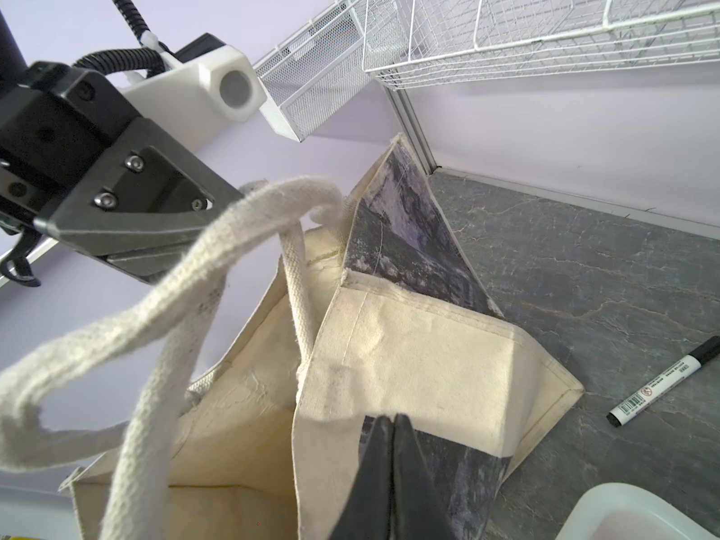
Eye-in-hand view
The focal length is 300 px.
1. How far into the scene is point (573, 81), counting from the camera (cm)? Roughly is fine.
38 centimeters from the camera.
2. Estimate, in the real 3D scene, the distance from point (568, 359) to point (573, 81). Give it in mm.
Around 348 millimeters, point to point.
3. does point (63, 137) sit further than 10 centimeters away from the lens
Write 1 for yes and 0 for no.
1
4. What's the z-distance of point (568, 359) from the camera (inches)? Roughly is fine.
Estimated at 14 inches.
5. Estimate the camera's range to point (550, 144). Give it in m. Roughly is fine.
Approximately 0.47 meters.
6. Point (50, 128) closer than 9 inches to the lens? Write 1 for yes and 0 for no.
1
